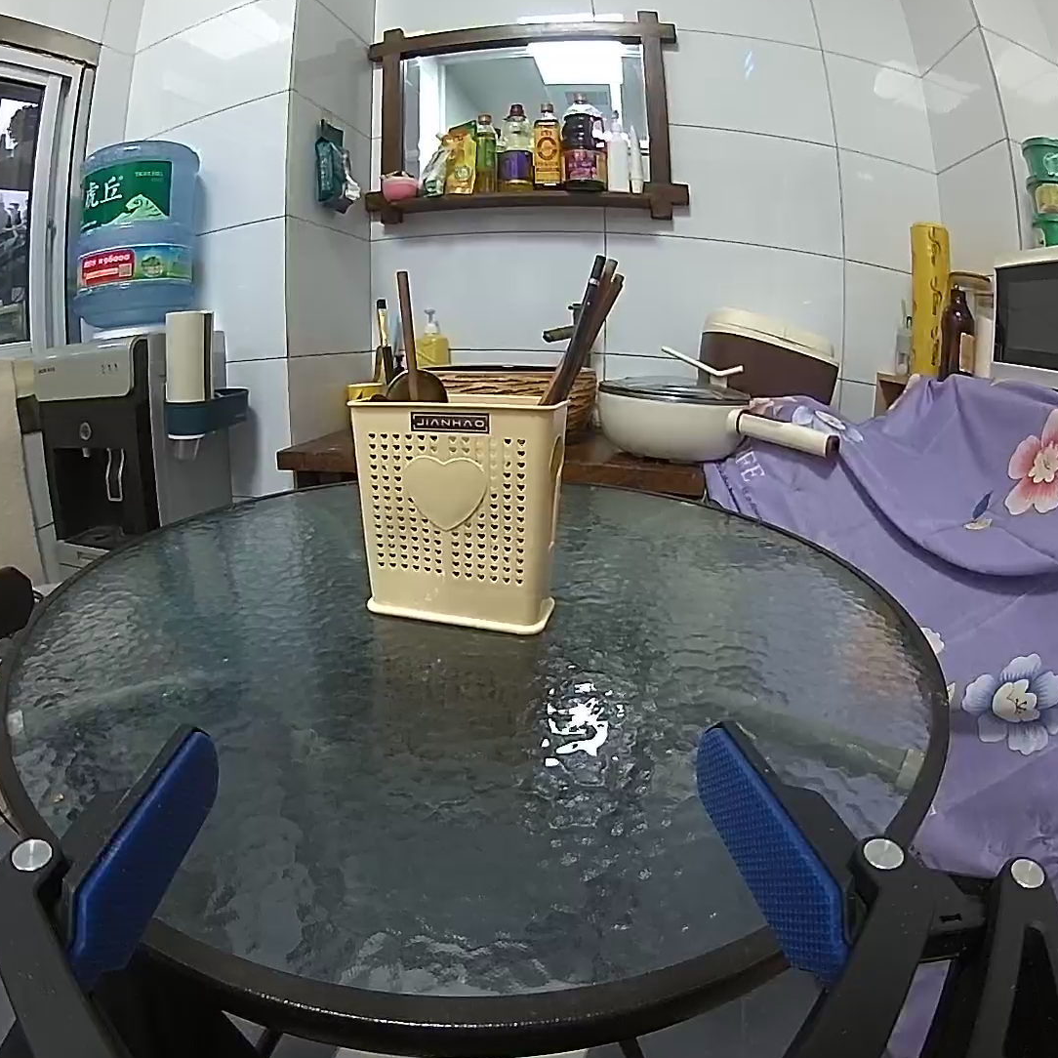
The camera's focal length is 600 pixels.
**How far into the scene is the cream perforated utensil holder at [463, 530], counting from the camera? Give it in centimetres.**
40 cm

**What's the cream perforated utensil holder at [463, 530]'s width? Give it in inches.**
5 in

